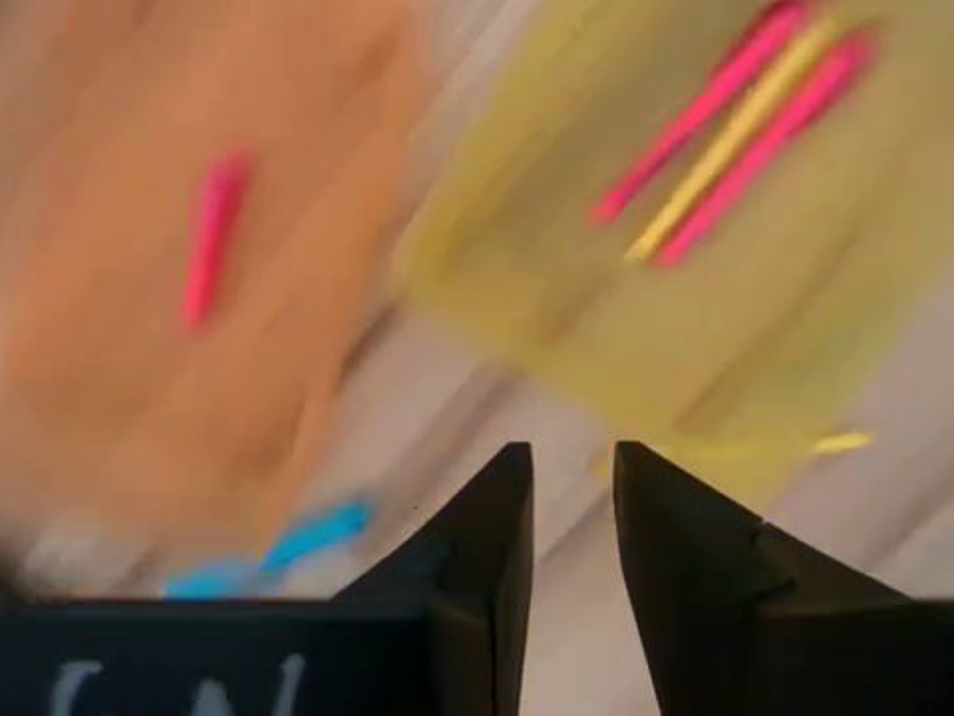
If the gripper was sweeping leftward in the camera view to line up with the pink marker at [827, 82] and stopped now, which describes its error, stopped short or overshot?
overshot

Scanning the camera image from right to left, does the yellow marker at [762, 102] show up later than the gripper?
no

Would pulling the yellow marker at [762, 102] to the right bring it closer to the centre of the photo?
no

